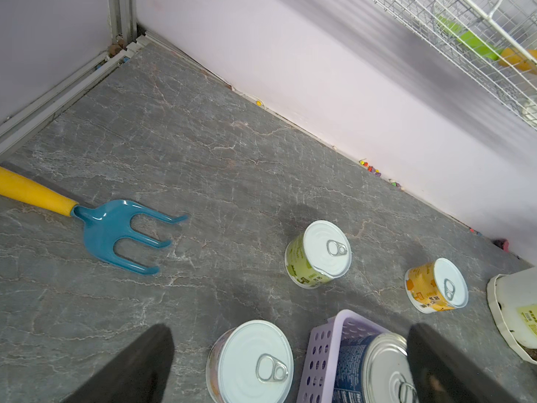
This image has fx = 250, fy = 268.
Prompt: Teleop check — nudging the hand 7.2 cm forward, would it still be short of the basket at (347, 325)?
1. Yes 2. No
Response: 1

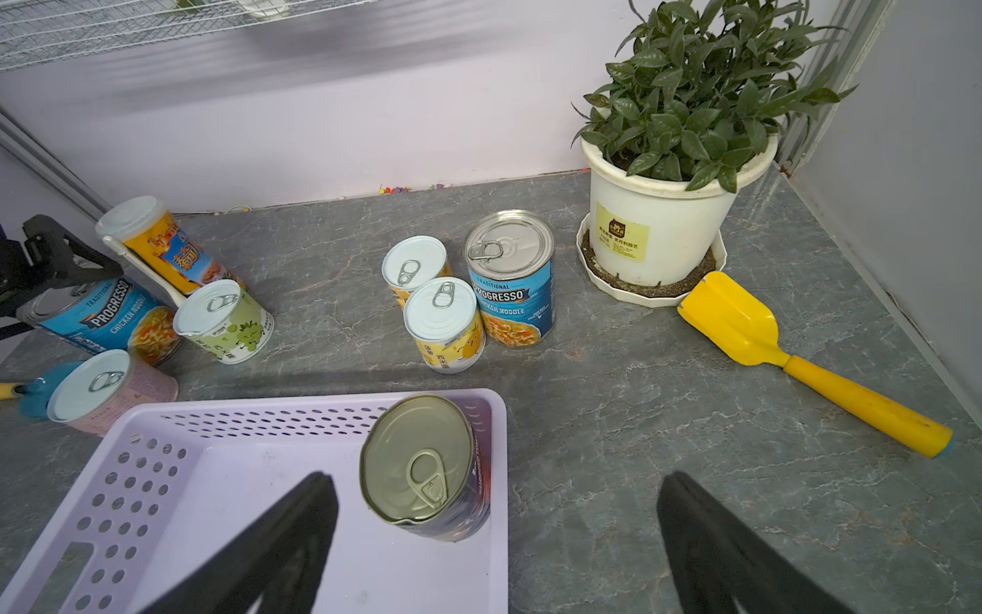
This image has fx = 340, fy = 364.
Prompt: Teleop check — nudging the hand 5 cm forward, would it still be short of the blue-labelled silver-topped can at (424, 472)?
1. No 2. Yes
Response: 2

